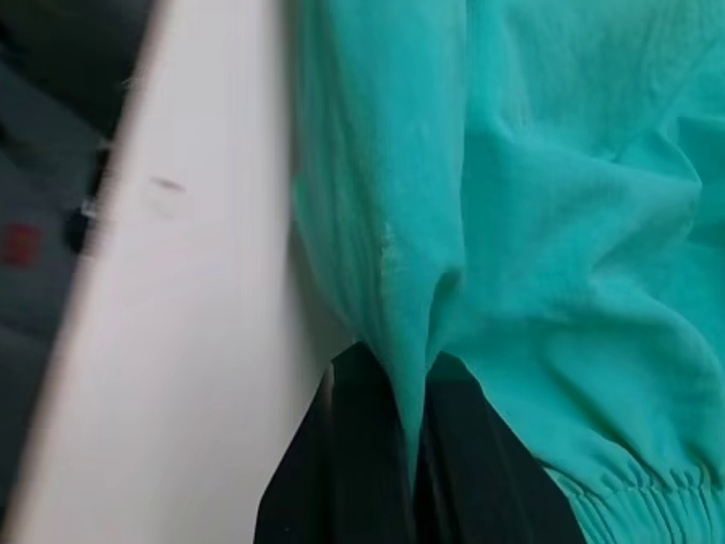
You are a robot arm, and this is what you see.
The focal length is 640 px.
### In terms of distance to the camera, which is greater: point x=393, y=187 or point x=98, y=481?
Point x=98, y=481

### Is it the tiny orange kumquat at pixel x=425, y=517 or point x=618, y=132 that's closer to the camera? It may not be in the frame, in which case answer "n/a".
n/a

